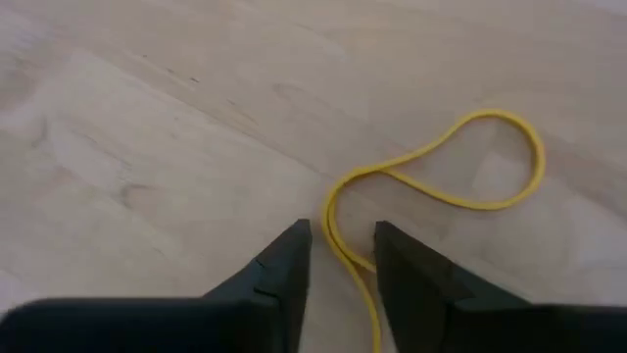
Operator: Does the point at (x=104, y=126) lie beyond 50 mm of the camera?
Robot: yes
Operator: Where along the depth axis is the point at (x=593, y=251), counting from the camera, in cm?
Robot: around 9 cm
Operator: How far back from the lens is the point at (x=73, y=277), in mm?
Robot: around 114 mm
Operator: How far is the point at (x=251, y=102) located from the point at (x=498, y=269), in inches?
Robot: around 4 in
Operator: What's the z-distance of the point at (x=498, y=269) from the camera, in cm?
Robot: around 9 cm
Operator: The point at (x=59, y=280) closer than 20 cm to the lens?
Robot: yes
